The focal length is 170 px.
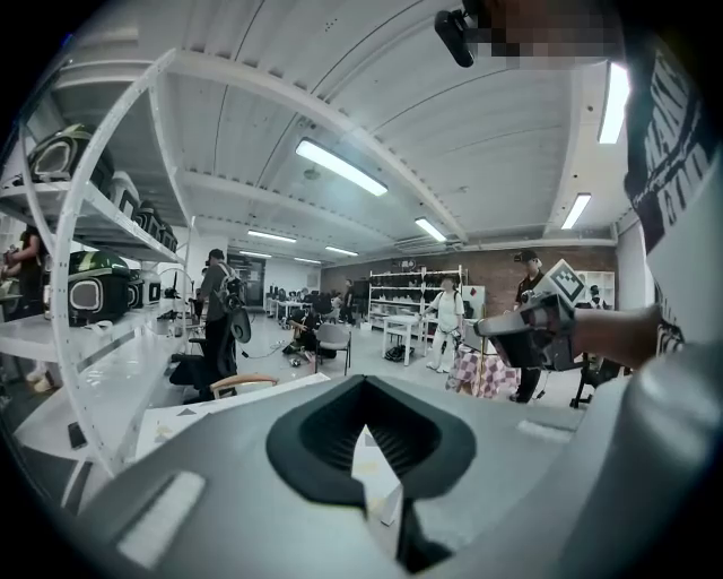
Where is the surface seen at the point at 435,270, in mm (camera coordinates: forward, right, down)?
(4529, 2013, -554)

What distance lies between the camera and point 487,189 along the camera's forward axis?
2058mm

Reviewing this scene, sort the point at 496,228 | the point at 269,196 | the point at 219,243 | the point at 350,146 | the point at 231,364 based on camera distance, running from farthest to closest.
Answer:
the point at 219,243 > the point at 496,228 > the point at 269,196 > the point at 350,146 > the point at 231,364

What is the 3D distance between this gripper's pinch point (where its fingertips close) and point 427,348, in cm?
391.8

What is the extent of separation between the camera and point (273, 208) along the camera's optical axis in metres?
3.167

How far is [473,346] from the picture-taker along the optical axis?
139.6cm

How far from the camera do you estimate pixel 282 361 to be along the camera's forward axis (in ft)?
8.234

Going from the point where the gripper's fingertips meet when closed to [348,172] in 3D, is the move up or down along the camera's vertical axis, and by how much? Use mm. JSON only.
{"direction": "up", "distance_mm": 1345}

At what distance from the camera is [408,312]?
449.0cm

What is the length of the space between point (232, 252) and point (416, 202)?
510.3 cm

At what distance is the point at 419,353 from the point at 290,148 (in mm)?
3987

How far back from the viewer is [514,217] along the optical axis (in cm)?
263.0

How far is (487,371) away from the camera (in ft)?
3.800

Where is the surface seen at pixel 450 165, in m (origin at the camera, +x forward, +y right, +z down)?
(1.769, 1.118, -1.611)

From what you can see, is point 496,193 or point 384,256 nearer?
point 496,193

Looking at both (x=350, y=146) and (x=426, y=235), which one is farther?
(x=426, y=235)

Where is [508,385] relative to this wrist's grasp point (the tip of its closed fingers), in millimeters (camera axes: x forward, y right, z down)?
(980, 1244, 759)

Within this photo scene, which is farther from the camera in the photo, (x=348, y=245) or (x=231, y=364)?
(x=348, y=245)

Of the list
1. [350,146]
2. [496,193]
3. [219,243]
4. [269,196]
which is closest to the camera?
[350,146]

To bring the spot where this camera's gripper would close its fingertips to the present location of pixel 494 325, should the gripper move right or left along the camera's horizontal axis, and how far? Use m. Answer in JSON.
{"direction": "right", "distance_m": 0.177}

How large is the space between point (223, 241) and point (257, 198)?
2.736 m

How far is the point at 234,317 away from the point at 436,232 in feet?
11.347

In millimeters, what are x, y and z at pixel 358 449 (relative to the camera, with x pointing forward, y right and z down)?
(376, -13, 445)

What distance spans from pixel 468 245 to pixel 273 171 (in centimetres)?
446.4

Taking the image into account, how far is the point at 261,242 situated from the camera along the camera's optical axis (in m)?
4.493

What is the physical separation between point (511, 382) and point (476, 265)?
3541 millimetres

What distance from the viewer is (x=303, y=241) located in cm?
480.5
